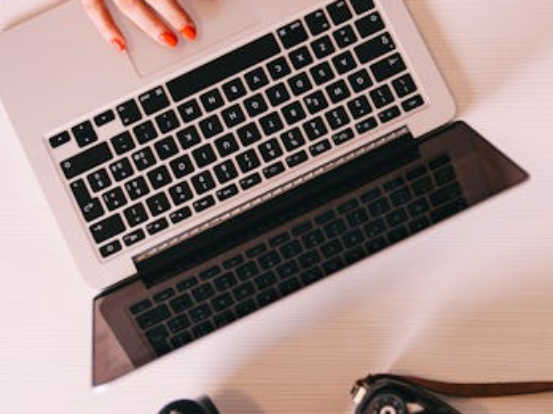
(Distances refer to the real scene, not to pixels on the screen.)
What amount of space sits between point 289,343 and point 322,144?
0.19 metres

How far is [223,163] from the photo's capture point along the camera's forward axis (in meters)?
0.75

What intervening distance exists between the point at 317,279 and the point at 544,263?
8.4 inches

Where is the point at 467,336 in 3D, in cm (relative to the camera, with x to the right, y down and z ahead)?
(18, 12, 76)

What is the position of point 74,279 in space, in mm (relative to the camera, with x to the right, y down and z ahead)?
(-192, 69, 796)

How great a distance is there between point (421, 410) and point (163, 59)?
0.40m

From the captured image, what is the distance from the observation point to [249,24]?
77 centimetres

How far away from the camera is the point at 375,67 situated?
75cm

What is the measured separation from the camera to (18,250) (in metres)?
0.80

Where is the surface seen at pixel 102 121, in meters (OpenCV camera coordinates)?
(-0.16, -0.08, 0.76)

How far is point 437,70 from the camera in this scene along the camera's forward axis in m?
0.75

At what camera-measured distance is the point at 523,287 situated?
2.48ft

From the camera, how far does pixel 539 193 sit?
0.76m

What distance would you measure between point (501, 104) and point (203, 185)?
0.29m

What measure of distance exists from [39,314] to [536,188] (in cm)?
49

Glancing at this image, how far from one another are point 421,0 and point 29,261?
45 centimetres

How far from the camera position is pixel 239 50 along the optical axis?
2.50 feet

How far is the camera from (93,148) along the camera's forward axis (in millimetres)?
762
